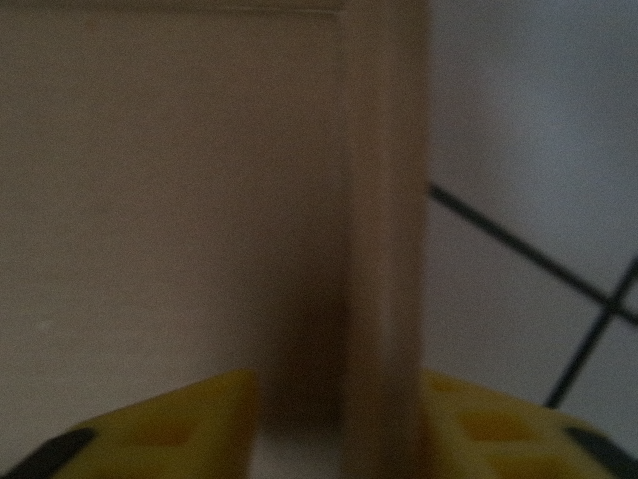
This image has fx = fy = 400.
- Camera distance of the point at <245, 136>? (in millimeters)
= 110
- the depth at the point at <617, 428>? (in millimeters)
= 113
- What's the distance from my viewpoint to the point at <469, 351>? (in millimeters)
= 113
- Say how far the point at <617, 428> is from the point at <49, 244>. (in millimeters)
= 170
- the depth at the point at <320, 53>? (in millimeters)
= 110
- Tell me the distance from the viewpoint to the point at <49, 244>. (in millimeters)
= 109
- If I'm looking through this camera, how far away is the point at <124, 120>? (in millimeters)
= 109
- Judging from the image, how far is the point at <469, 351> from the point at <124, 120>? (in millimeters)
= 118
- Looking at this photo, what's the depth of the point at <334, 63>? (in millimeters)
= 110
